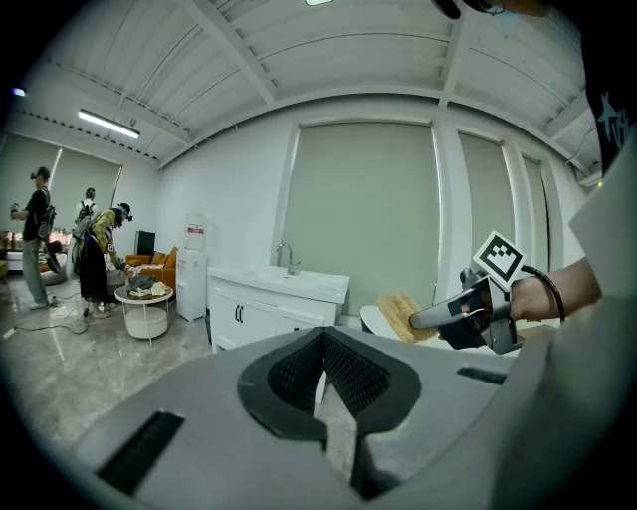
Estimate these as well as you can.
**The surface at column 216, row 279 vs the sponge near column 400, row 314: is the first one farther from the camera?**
yes

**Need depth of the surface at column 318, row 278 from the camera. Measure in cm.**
127.0

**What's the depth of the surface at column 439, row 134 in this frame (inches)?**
44.2

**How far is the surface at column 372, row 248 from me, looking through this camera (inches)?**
52.4

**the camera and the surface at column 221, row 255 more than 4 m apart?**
no

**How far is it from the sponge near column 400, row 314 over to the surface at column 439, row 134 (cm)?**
205.7

